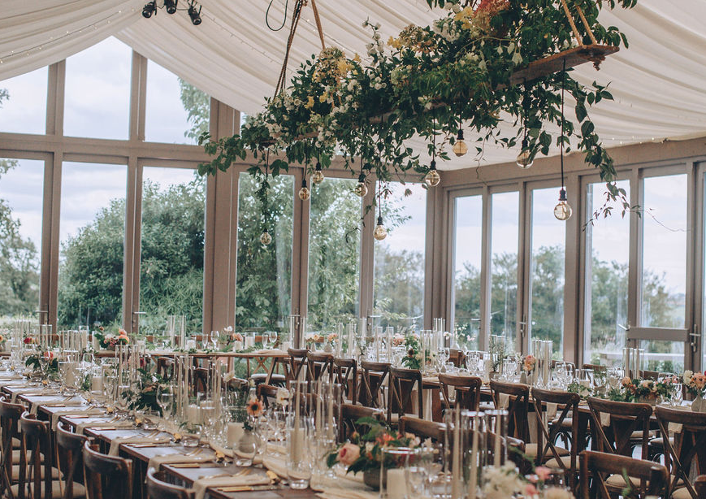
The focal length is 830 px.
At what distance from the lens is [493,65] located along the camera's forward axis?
12.7ft

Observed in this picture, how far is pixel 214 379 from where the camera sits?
4.45 metres

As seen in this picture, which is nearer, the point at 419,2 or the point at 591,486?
the point at 591,486

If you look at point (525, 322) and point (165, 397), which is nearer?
point (165, 397)

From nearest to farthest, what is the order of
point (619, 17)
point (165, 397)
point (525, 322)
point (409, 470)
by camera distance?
point (409, 470) → point (165, 397) → point (619, 17) → point (525, 322)

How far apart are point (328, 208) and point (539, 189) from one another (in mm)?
3193

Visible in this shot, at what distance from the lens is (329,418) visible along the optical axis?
3606mm

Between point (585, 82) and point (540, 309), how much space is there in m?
4.10

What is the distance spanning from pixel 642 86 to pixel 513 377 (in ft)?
9.73

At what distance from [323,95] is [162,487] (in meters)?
2.77

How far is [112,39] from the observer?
12.1 m

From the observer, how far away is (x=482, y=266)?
40.0 feet

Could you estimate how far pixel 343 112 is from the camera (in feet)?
15.8

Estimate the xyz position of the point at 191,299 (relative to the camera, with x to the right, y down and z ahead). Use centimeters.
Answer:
(-236, 73, 1210)

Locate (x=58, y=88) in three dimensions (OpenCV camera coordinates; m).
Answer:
(-4.17, -2.28, 11.69)

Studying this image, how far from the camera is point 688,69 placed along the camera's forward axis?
23.2ft

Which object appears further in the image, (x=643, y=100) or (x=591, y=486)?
(x=643, y=100)

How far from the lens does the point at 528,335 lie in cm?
1126

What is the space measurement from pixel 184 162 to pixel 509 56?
885 centimetres

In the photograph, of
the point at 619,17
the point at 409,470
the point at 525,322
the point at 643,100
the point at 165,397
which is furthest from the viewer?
the point at 525,322

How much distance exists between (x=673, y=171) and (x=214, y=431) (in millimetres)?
7099

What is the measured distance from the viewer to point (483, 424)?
9.22ft

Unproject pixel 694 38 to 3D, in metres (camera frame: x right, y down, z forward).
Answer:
(2.66, -1.64, 6.50)
